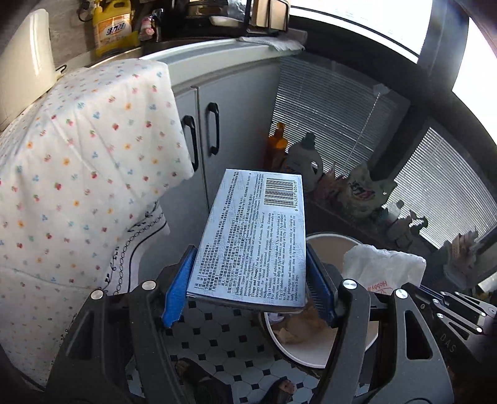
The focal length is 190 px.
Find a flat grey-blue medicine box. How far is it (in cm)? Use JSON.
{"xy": [254, 239], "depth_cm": 11.0}
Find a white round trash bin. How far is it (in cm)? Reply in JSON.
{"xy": [310, 353], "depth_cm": 27.4}
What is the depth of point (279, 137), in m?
0.705
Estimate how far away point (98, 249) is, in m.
0.180
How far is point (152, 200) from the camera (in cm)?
25.5
